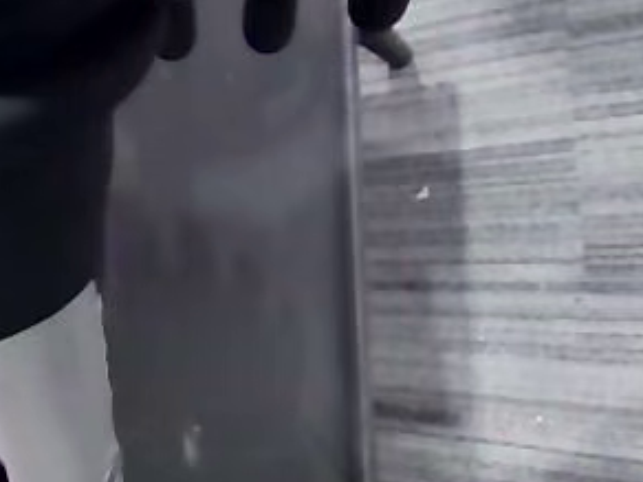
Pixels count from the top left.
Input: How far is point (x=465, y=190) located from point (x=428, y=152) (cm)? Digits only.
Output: 4.9
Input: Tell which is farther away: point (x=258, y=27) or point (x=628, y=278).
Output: point (x=628, y=278)
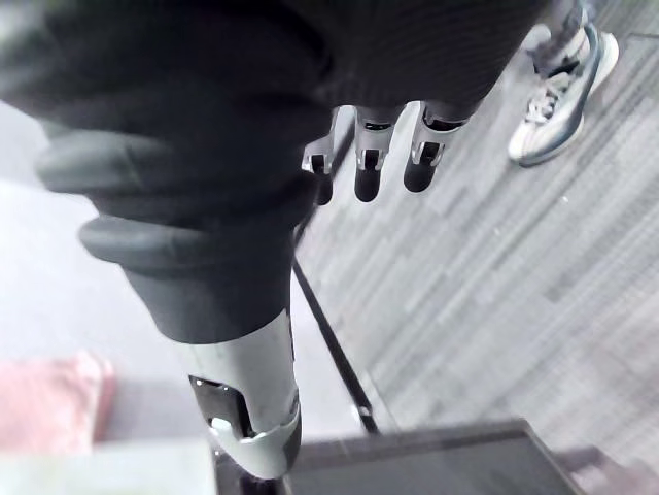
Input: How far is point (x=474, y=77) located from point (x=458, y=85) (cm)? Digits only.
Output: 0.3
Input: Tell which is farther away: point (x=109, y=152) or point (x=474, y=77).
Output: point (x=474, y=77)
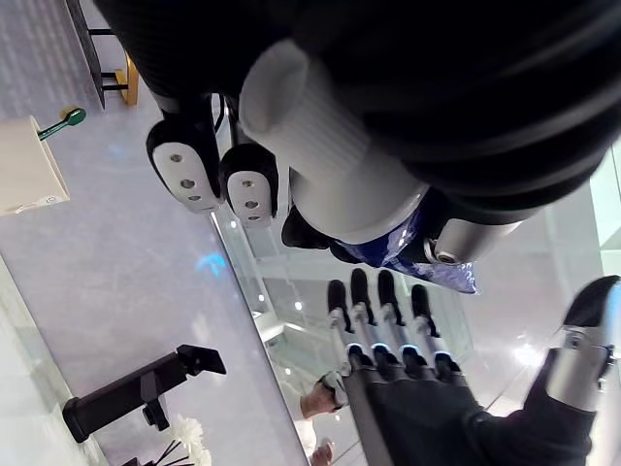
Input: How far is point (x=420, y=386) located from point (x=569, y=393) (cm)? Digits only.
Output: 11.4
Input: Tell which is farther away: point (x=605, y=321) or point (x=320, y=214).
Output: point (x=605, y=321)
